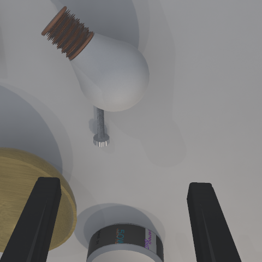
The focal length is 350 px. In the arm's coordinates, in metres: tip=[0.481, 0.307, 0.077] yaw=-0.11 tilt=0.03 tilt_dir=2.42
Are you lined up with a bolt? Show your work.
Bolt: at (101, 135)
Where the gripper would land: (133, 69)
Error right in the picture ~ -0.026 m
Error up in the picture ~ -0.078 m
Picture right, in the arm's axes = (cos(yaw), sin(yaw)) = (cos(-0.11), sin(-0.11)) = (0.994, -0.110)
Picture up, in the arm's axes = (-sin(yaw), cos(yaw)) = (0.110, 0.994)
Move = error right * picture right + error up * picture up = -0.026 * (0.994, -0.110) + (-0.078) * (0.110, 0.994) = (-0.034, -0.075) m
Target = tip + move = (0.481, 0.307) + (-0.034, -0.075) = (0.447, 0.232) m
Distance to move = sqrt((-0.034)**2 + (-0.075)**2) = 0.082 m
Lined up (within 0.02 m)? 0.082 >= 0.02, so no
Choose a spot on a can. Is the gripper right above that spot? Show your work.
Can: at (125, 244)
Where the gripper would land: (133, 69)
Error right in the picture ~ 0.000 m
Error up in the picture ~ -0.197 m
Picture right, in the arm's axes = (cos(yaw), sin(yaw)) = (cos(-0.11), sin(-0.11)) = (0.994, -0.110)
Picture up, in the arm's axes = (-sin(yaw), cos(yaw)) = (0.110, 0.994)
Move = error right * picture right + error up * picture up = 0.000 * (0.994, -0.110) + (-0.197) * (0.110, 0.994) = (-0.022, -0.196) m
Target = tip + move = (0.481, 0.307) + (-0.022, -0.196) = (0.459, 0.111) m
Distance to move = sqrt((-0.022)**2 + (-0.196)**2) = 0.197 m
Lined up (within 0.02 m)? 0.197 >= 0.02, so no
